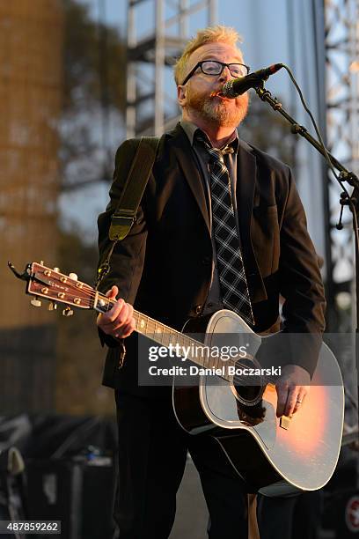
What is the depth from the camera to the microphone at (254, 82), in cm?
588.7
